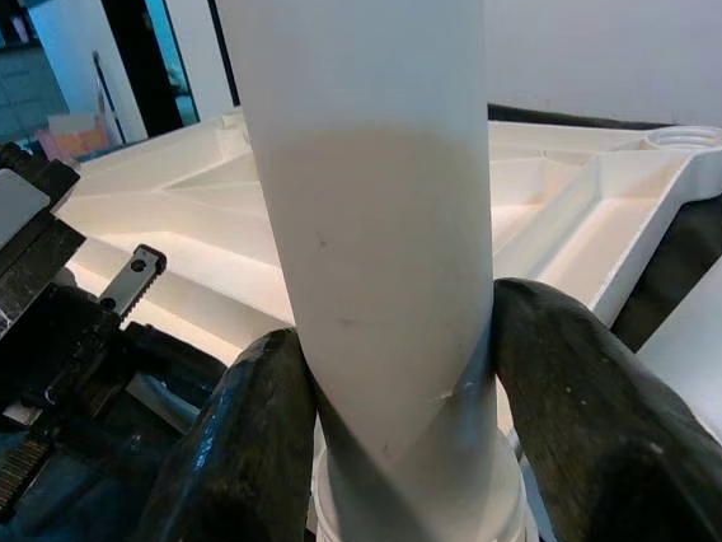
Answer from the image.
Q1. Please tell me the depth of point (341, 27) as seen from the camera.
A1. 6.1 cm.

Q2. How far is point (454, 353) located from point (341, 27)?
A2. 4.8 cm.

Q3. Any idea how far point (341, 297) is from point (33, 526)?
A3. 15.9 cm.

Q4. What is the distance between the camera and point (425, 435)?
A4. 8.2 cm.

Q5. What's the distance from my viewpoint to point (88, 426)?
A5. 15.7 cm.

